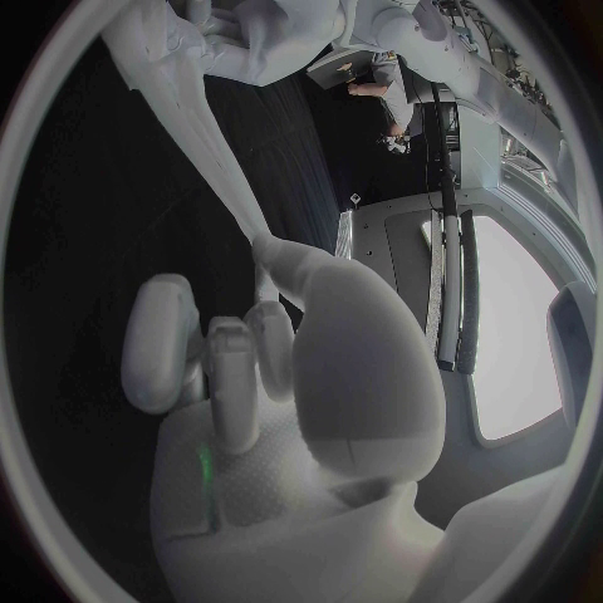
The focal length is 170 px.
Point (225, 130) is how far from the camera? Measure in inches. Number only.
23.6
Estimate how far point (225, 130) lies from point (230, 222) in the physical scene. Measure in inches. Number only.
15.6
distance camera point (230, 222)
Measure in inches. Number only.
24.2
What's the depth of point (221, 310) in this frame? Measure in inches. Number only.
22.5
